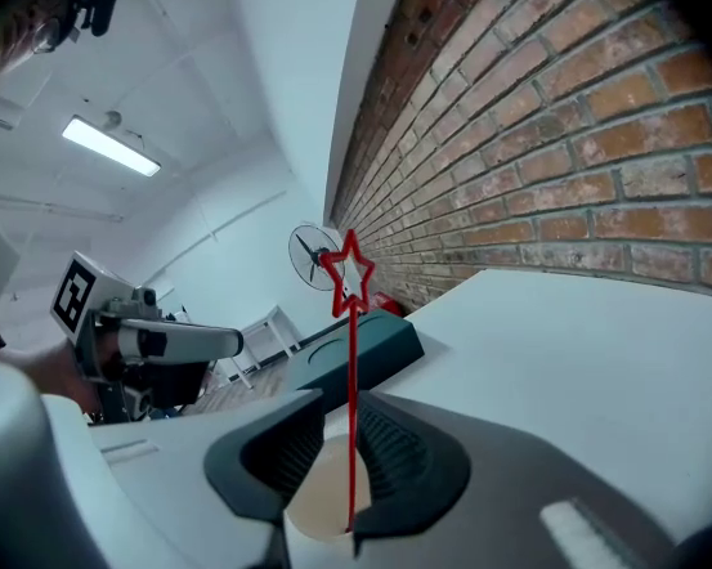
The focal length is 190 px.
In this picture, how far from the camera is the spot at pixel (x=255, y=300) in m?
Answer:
The depth is 2.567 m.
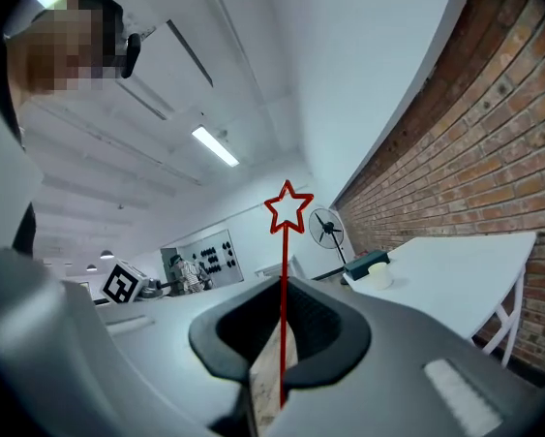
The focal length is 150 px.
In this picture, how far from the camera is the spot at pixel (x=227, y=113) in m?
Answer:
The depth is 2.057 m.
